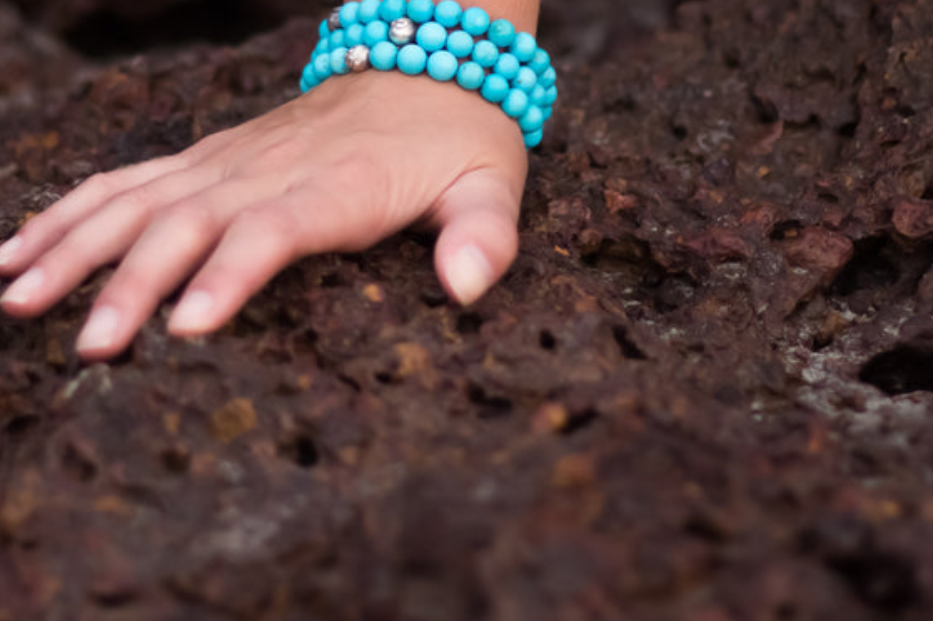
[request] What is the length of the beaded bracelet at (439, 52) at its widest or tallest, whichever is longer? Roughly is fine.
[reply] 7 cm
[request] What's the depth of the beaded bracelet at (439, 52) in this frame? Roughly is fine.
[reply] 56 cm
